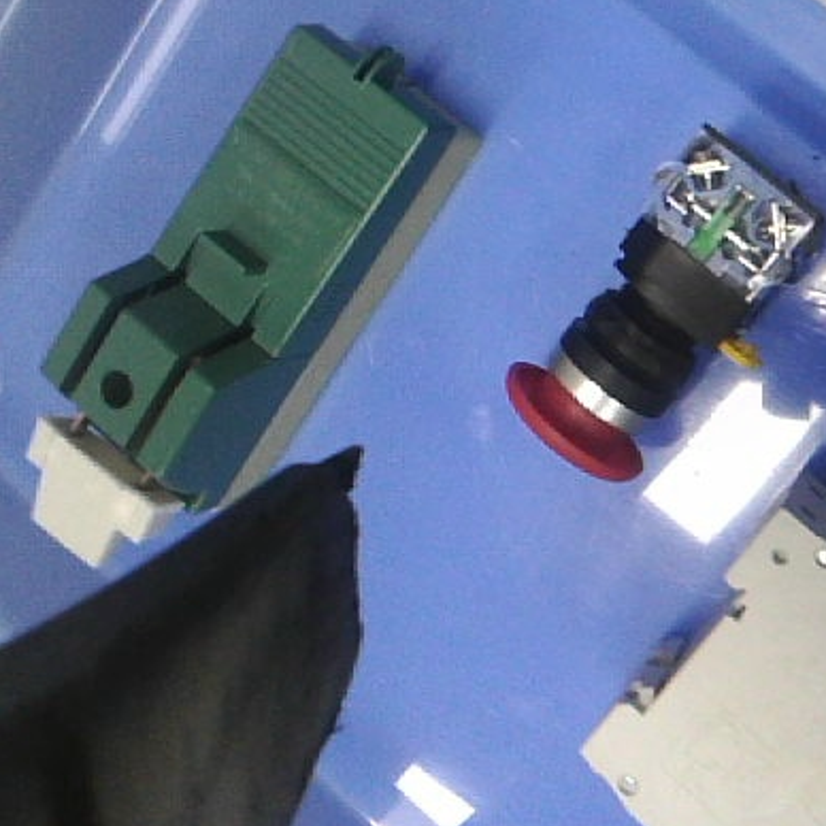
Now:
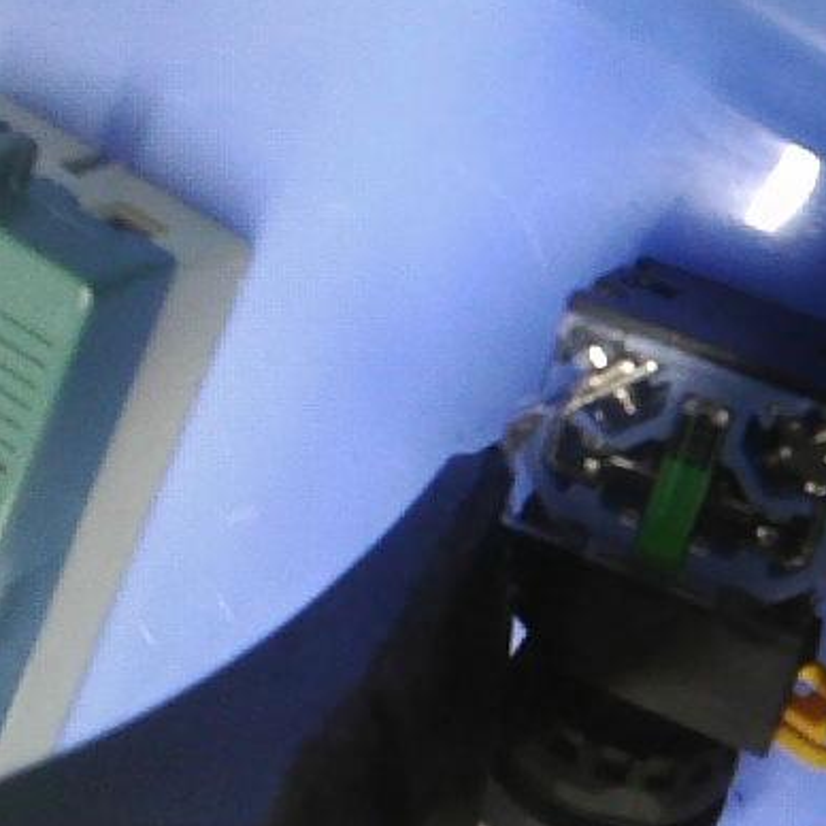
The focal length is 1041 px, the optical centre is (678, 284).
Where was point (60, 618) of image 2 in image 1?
[329, 329]
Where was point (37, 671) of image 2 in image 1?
[306, 361]
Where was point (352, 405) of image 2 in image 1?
[517, 231]
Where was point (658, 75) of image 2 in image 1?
[709, 73]
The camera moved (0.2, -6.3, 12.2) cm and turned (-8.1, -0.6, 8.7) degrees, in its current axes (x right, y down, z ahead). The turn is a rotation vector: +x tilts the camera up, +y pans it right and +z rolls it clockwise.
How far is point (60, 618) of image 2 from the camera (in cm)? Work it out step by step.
In image 1: (329, 329)
Lens distortion: small
With the camera's turn undone = (329, 329) rotated by (8.1, 0.6, -8.7) degrees = (341, 234)
Shift in y = 234 - 618 = -384 px
Pixels from centre = 234 - 284 = -50 px
Depth = (focal length · move down - pixels from centre · move ahead) / shift = (1041 · (-6.3) - (-50) · 12.2) / (-384) = (-6558.3 - (-610)) / (-384) = -5948.3 / (-384) = 15.5 cm
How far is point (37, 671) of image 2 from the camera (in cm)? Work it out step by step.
In image 1: (306, 361)
Lens distortion: small
With the camera's turn undone = (306, 361) rotated by (8.1, 0.6, -8.7) degrees = (324, 268)
Shift in y = 268 - 671 = -403 px
Pixels from centre = 268 - 284 = -16 px
Depth = (focal length · move down - pixels from centre · move ahead) / shift = (1041 · (-6.3) - (-16) · 12.2) / (-403) = (-6558.3 - (-195.2)) / (-403) = -6363.1 / (-403) = 15.8 cm
